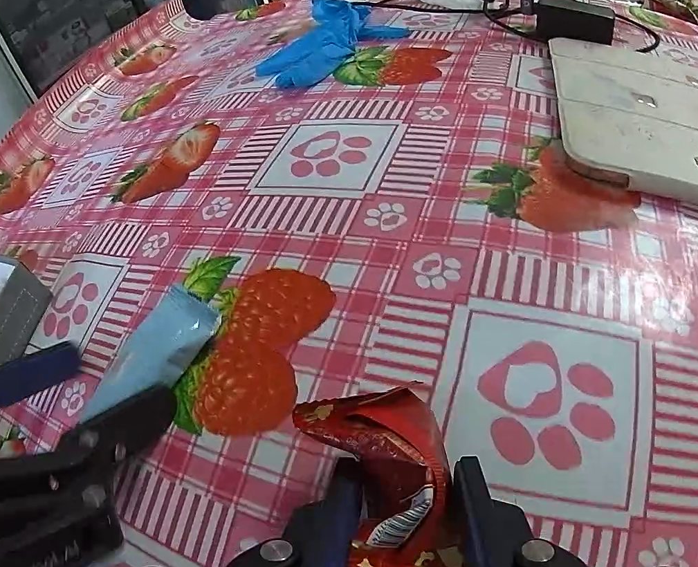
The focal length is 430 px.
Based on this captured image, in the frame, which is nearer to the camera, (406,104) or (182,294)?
(182,294)

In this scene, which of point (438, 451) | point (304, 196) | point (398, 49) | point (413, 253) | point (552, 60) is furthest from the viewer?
point (398, 49)

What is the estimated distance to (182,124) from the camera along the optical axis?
315 millimetres

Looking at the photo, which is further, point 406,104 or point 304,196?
point 406,104

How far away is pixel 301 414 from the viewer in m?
0.108

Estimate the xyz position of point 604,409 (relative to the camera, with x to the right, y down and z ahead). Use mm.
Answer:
(82, 39, 116)

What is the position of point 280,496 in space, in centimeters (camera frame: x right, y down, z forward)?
(-2.4, 6.7, 12.4)

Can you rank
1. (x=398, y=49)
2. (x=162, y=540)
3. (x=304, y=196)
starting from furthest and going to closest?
(x=398, y=49)
(x=304, y=196)
(x=162, y=540)

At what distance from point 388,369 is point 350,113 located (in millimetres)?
178

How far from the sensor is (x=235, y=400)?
0.496 ft

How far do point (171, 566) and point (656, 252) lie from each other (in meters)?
0.229

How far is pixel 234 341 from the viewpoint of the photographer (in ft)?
0.550

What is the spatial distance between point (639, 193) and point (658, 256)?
4.2 cm

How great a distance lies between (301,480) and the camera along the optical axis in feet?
0.414

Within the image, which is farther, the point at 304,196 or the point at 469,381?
the point at 304,196

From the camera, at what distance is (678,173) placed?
160mm

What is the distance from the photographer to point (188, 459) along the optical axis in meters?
0.141

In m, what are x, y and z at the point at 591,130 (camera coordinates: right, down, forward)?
(0.121, -0.086, 0.188)

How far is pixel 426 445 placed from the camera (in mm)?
99

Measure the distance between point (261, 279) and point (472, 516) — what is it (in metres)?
0.134

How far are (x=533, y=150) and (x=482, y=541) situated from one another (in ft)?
0.627

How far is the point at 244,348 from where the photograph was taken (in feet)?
0.539

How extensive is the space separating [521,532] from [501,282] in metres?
0.099
